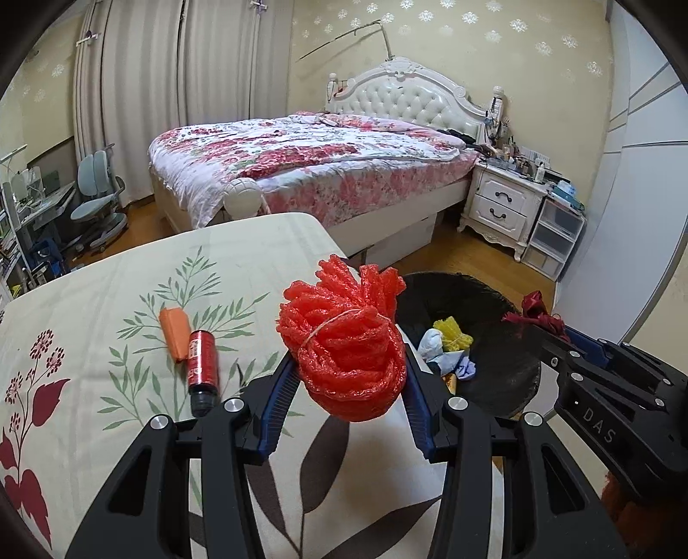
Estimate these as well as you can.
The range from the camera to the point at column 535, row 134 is 136.0 centimetres.
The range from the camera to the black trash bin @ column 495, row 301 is 39.9 centimetres.
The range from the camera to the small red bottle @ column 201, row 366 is 16.6 centimetres.
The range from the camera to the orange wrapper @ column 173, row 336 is 18.3 centimetres.
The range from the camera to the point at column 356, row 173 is 80.5 centimetres.
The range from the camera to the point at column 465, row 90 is 151.6 centimetres.
